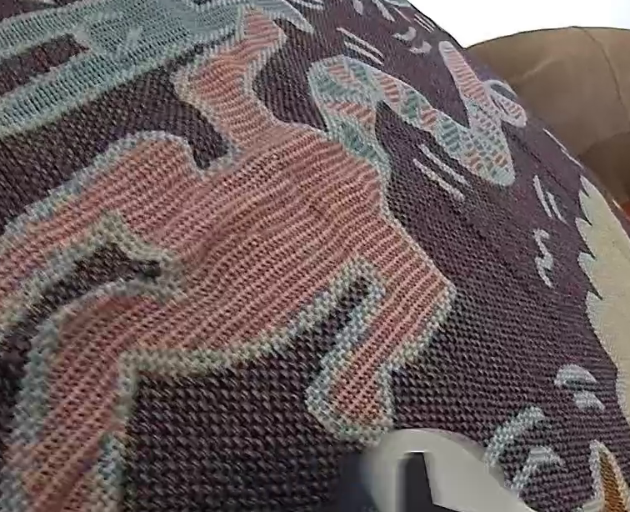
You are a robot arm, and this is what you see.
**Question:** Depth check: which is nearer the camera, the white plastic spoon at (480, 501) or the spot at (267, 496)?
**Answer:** spot at (267, 496)

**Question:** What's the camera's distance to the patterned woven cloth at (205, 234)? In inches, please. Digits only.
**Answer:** 6.1

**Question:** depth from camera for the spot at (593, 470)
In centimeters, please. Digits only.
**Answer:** 17.3

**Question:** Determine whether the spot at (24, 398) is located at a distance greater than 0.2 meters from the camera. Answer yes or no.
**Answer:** No.

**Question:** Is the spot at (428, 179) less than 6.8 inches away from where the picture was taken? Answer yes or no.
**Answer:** No.

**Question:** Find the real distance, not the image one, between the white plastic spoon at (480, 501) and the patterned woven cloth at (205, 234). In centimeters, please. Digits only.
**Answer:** 11.6

